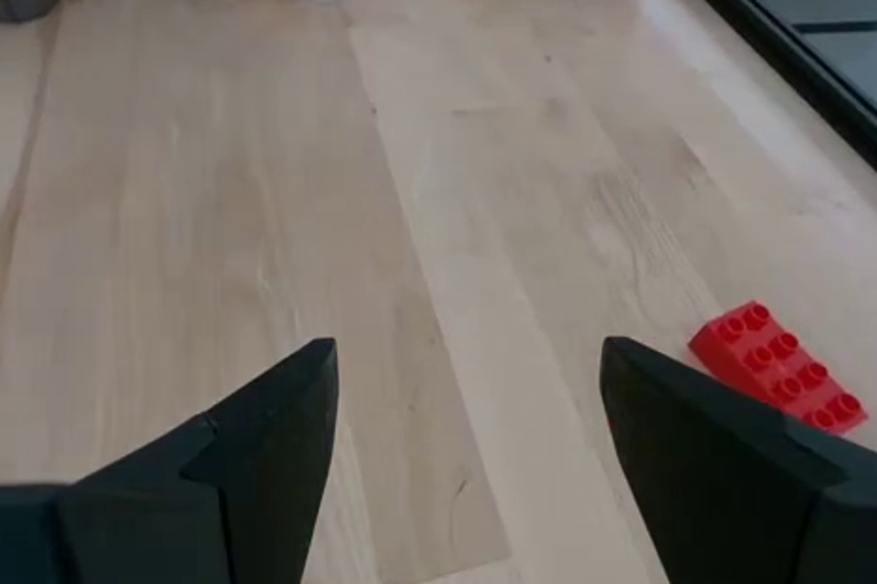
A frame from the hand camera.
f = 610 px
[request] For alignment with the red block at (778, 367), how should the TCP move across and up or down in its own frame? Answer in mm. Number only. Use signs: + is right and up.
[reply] (139, -72)
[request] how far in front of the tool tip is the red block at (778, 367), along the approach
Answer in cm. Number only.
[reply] 12
